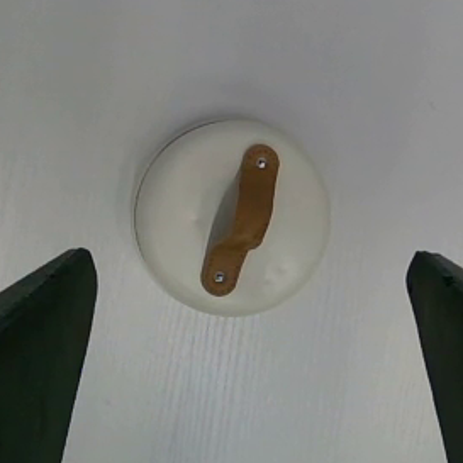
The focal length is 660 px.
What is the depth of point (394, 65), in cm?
39.1
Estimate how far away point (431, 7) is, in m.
0.395
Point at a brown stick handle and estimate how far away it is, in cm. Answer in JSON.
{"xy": [256, 182], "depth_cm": 34.4}
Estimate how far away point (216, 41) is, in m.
0.365
